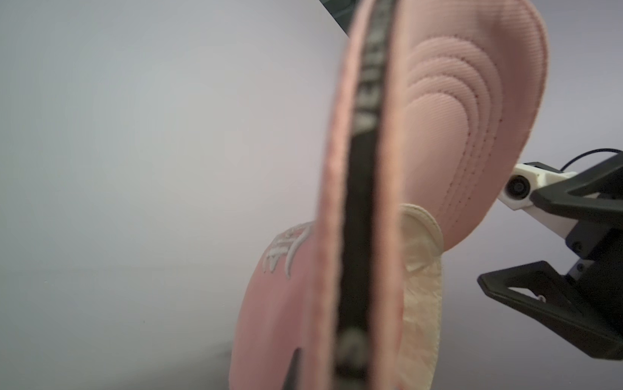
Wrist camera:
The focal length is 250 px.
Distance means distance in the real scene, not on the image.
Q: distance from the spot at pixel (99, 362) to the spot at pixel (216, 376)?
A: 0.206 metres
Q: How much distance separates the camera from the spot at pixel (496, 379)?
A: 0.508 metres
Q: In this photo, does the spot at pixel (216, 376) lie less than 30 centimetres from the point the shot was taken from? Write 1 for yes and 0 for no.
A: 0
